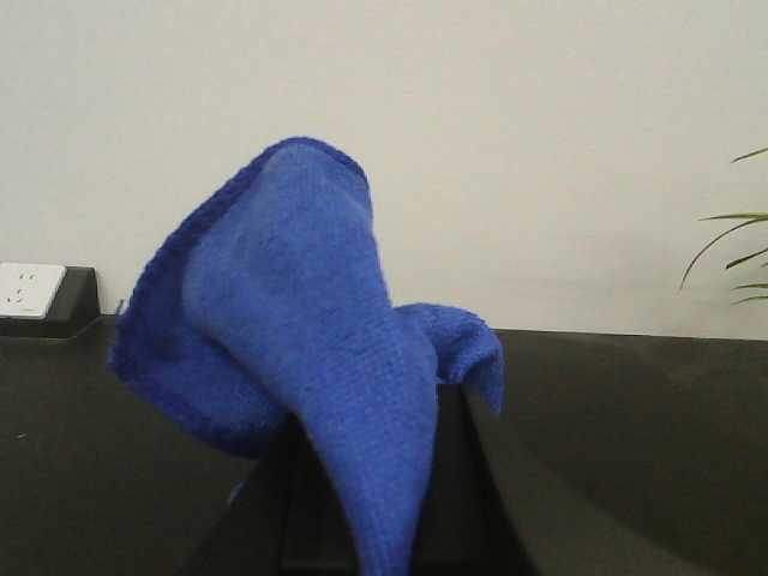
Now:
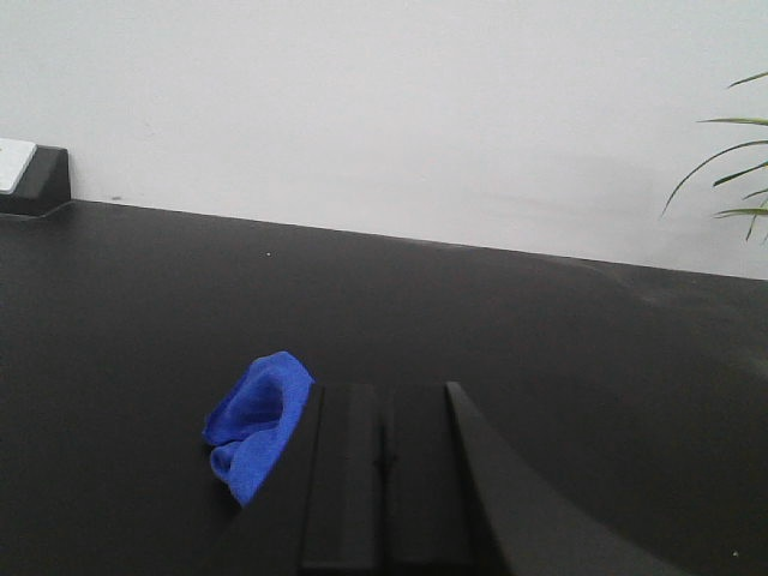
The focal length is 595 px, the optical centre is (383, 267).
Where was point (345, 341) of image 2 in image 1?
hidden
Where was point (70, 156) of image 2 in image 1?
[98, 274]
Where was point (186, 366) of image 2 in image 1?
[215, 499]
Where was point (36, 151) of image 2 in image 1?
[66, 274]
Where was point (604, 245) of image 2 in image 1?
[625, 319]
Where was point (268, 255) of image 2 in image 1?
hidden
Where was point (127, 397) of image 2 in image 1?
[159, 541]
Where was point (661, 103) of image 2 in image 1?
[666, 179]
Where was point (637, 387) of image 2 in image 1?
[673, 483]
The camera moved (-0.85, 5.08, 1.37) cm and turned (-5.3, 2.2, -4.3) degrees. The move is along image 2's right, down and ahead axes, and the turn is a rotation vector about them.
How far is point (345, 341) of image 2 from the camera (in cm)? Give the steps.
Same point in image 1: hidden, so can't triangulate
Depth by eye ≈ 54.8 cm
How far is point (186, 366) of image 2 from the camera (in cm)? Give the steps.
Same point in image 1: (215, 499)
Lens distortion: small
With the camera's turn undone = (215, 499) rotated by (5.3, -2.2, 4.3) degrees = (181, 426)
Parallax in y = 426 - 366 = 60 px
Pixels from centre = 426 - 267 = 159 px
Depth = (focal length * move down - pixels from centre * move ahead) / parallax = (595 * 5.08 - 159 * 1.37) / 60 = (3022.6 - 217.83) / 60 = 2804.77 / 60 = 46.7 cm
